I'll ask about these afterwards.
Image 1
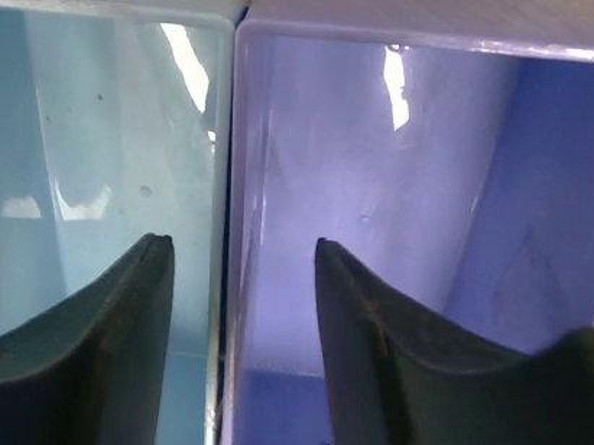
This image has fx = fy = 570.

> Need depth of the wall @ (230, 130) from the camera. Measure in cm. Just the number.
9.3
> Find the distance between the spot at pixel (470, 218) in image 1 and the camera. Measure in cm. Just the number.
18.6
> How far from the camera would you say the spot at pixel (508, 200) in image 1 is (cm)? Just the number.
15.7
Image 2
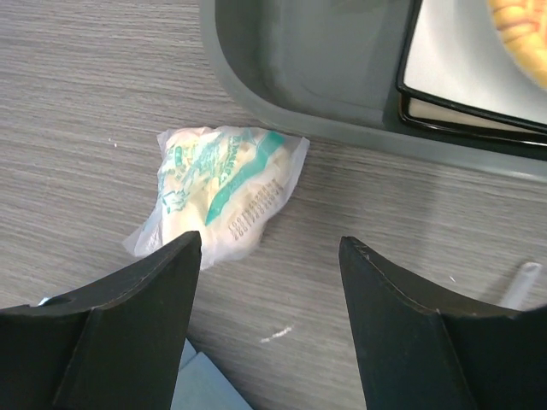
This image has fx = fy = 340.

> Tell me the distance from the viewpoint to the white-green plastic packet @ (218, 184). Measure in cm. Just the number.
19.5
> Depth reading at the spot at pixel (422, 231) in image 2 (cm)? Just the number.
19.6
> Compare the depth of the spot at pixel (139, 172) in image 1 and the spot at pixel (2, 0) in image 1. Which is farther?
spot at pixel (139, 172) in image 1
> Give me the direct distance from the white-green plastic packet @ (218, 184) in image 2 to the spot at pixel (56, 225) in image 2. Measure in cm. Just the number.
15.1
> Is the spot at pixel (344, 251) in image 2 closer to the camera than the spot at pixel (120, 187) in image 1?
Yes.
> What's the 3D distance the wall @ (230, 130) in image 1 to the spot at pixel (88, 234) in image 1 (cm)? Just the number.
13.1
